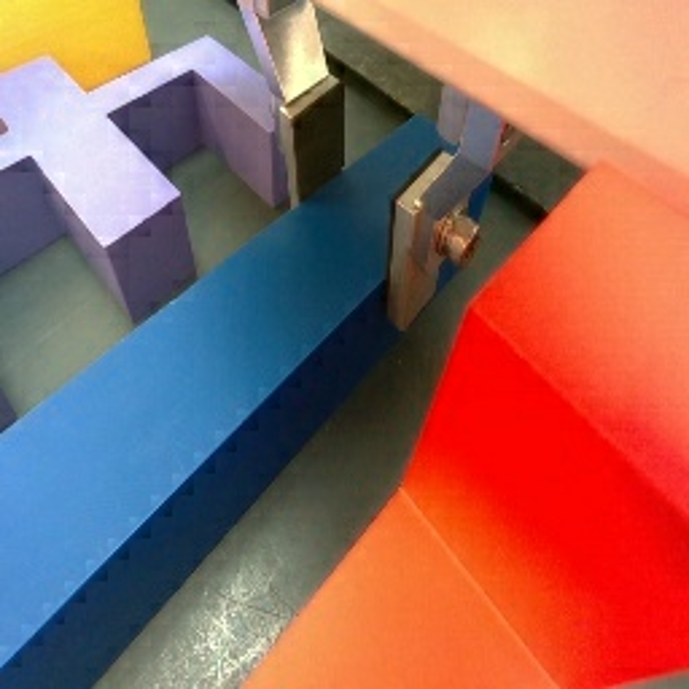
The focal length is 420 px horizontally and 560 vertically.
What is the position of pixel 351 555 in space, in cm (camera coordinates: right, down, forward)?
(0.2, 2.3, 6.2)

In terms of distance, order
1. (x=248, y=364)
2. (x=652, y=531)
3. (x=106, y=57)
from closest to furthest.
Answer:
(x=652, y=531)
(x=248, y=364)
(x=106, y=57)

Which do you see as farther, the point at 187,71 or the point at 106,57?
the point at 106,57

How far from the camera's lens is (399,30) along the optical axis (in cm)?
6.9

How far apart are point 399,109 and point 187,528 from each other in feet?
0.66

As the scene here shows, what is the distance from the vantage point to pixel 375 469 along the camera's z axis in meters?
0.14

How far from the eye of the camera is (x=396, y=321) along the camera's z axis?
131 mm

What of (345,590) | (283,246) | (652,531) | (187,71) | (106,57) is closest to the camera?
(652,531)

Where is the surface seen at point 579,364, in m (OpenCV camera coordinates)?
(0.023, 0.001, 0.039)

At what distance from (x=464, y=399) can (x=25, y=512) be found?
0.10m

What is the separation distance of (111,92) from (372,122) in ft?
0.42

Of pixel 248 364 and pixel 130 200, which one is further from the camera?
pixel 130 200

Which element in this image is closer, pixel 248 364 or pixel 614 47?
pixel 614 47

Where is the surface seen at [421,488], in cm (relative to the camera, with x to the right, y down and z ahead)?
(1.3, 1.6, 6.3)

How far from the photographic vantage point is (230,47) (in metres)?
0.26

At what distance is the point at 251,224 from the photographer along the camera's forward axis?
0.625ft

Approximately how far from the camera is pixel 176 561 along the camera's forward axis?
0.358 ft

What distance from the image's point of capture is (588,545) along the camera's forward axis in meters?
0.04

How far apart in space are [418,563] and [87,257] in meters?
0.16

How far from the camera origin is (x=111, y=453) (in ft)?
0.32

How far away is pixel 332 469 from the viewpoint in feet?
0.46

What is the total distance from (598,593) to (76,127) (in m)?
0.20

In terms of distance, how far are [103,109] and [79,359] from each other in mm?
79
